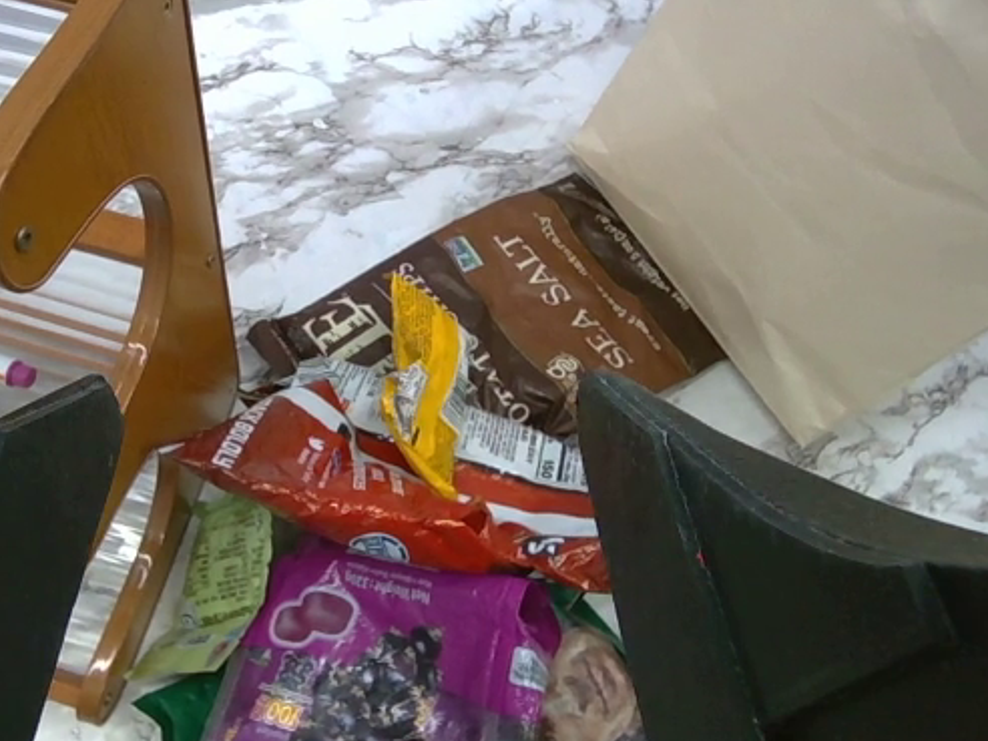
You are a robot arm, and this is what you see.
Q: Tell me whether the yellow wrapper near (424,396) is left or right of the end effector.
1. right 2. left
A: 1.
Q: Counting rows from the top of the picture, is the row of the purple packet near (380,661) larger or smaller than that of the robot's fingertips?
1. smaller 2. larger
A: 2.
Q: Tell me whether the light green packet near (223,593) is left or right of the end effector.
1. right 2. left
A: 2.
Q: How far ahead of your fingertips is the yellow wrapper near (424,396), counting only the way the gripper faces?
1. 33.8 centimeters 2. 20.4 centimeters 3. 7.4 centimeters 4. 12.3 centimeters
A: 4.
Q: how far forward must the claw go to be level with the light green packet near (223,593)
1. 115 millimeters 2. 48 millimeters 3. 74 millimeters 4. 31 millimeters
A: 2.
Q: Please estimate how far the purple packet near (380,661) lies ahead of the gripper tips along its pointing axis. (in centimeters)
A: 0.8 centimeters
